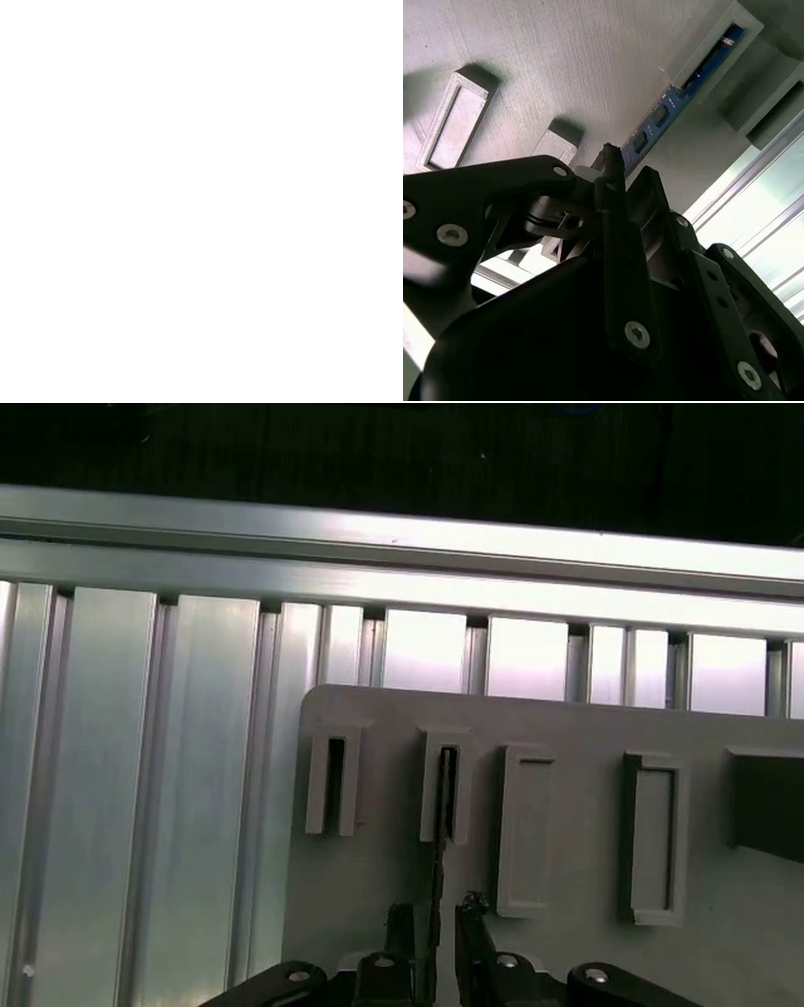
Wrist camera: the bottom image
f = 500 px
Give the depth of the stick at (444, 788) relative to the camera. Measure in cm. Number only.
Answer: 16
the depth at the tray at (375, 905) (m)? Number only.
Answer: 0.18
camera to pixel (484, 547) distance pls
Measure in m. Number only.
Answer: 0.19
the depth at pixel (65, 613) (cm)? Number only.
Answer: 19
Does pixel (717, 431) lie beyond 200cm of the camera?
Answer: no
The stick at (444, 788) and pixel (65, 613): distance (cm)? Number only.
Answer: 16
